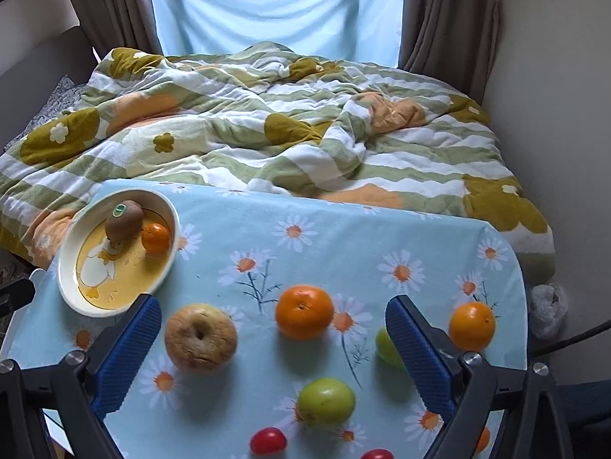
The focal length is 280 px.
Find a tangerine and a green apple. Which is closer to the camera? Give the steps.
Tangerine: pixel (305, 309), depth ≈ 25.6 cm
Green apple: pixel (325, 403), depth ≈ 19.7 cm
Compare the depths: 19.7 < 25.6
Closer to the camera: green apple
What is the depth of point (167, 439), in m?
0.214
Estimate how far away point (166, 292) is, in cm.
32.3
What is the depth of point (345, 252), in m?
0.339
